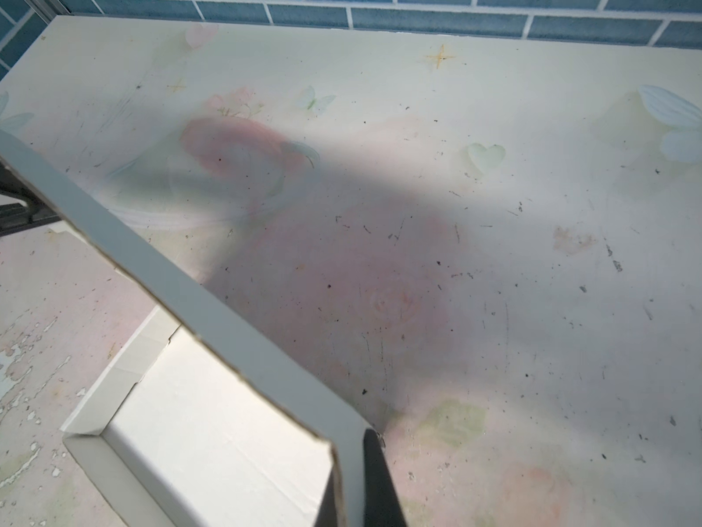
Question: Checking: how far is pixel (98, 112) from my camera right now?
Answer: 16.2 inches

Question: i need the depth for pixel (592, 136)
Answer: 10.8 inches

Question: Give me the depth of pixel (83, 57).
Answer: 18.4 inches

